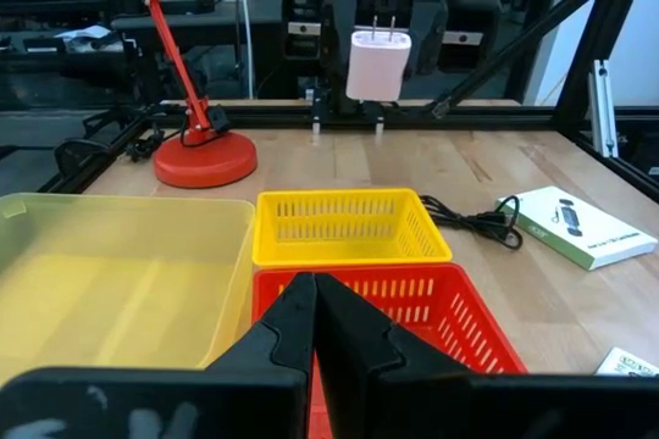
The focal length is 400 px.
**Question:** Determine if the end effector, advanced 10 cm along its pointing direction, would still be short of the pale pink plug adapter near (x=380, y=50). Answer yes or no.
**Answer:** Yes.

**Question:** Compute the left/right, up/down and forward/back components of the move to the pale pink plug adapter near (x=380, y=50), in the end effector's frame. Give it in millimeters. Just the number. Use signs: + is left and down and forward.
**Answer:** (-63, -77, 213)

